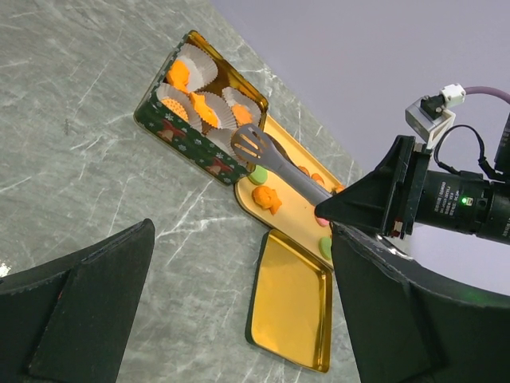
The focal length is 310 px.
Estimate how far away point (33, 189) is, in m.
0.29
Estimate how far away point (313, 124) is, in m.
0.77
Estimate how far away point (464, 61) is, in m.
0.61
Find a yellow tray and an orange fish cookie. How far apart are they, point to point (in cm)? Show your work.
Yellow tray: pixel (289, 315), depth: about 47.4 cm
Orange fish cookie: pixel (264, 195), depth: about 50.1 cm
Difference in the image plane: about 18.5 cm
Depth difference = 50.1 - 47.4 = 2.7 cm
Distance = sqrt(difference in the image plane^2 + depth difference^2) = sqrt(18.5^2 + 2.7^2) = 18.7 cm
